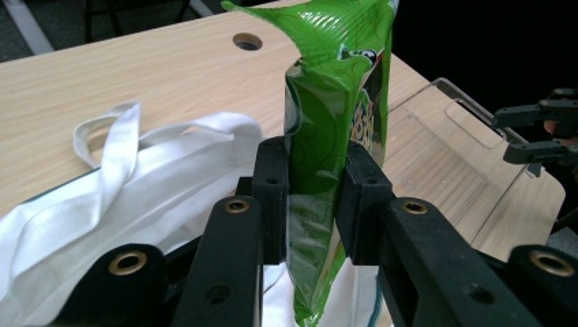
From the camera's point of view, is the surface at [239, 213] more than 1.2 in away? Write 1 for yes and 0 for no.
1

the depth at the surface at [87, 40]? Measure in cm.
118.3 cm.

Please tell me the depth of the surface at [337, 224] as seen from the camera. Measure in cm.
10.0 cm.

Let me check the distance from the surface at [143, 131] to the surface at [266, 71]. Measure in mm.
204 mm.

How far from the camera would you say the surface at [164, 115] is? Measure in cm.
36.3 cm.

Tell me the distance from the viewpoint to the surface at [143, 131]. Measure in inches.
13.5 in.

